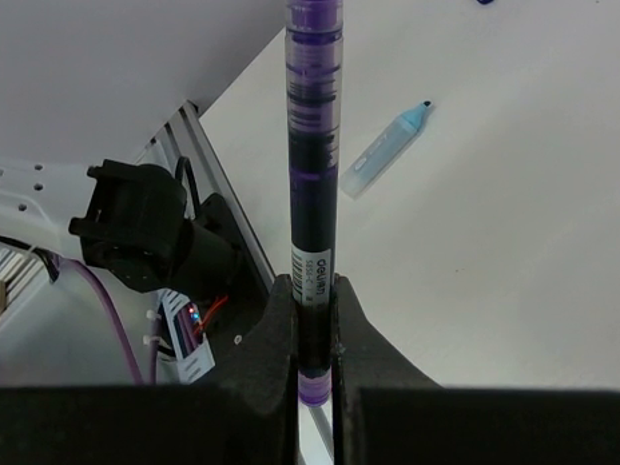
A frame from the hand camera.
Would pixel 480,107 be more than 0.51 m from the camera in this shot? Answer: no
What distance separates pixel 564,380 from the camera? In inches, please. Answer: about 11.3 in
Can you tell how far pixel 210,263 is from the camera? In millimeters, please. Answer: about 458 mm
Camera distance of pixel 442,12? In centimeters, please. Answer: about 47.1 cm
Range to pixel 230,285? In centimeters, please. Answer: about 47.9 cm
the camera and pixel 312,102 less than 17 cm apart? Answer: yes
